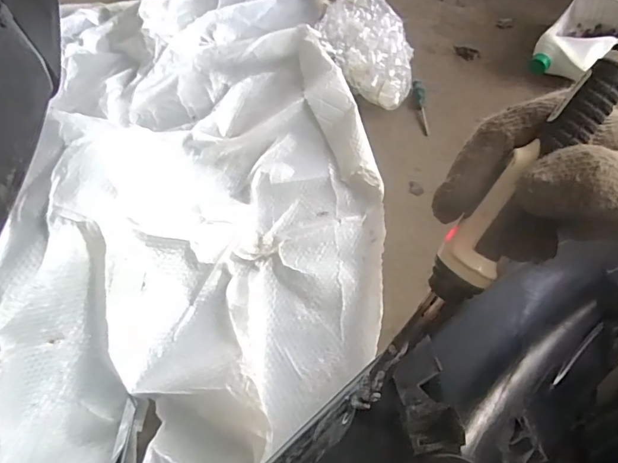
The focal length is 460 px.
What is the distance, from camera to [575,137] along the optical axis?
194mm

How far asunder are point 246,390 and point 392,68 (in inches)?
34.61

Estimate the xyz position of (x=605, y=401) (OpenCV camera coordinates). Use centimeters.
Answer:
(22.2, 12.6, 32.6)

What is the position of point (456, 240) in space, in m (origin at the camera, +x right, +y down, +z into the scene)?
(0.073, 0.005, 0.220)

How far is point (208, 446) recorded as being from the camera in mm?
759

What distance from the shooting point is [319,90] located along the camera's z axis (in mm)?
1191

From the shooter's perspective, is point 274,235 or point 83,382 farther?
point 274,235

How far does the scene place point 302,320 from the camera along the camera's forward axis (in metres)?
0.870

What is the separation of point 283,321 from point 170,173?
454mm

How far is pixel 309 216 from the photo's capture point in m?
1.023

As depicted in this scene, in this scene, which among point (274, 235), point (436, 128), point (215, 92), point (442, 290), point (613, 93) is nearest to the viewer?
point (613, 93)

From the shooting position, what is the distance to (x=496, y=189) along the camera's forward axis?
0.210 meters

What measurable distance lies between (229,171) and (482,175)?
1.006m

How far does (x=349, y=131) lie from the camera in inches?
44.61

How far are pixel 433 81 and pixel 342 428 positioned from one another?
1.174 meters

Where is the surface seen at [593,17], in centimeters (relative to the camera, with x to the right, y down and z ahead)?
(80.1, -60.3, 121.9)

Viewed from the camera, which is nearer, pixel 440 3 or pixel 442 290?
pixel 442 290

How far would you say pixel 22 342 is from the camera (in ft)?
2.633

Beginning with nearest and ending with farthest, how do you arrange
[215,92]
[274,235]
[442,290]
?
[442,290], [274,235], [215,92]

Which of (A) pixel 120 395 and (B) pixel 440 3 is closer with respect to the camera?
(A) pixel 120 395

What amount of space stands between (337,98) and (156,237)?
57.2 centimetres

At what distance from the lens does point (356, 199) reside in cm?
102.2

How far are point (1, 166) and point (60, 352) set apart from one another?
0.350 m
